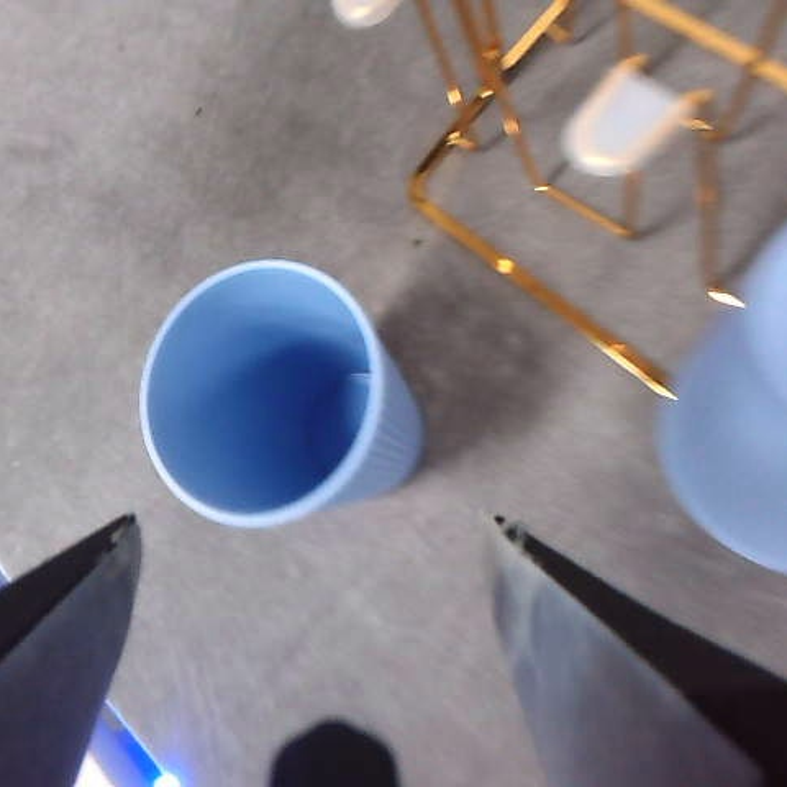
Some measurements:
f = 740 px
- the upright cup at (x=271, y=395) distance (gripper tips): 6.6 inches
- the upturned cup at (x=771, y=427) from fingertips, gripper axes: 3.8 inches to the right; 0.3 inches up; 1.3 inches forward
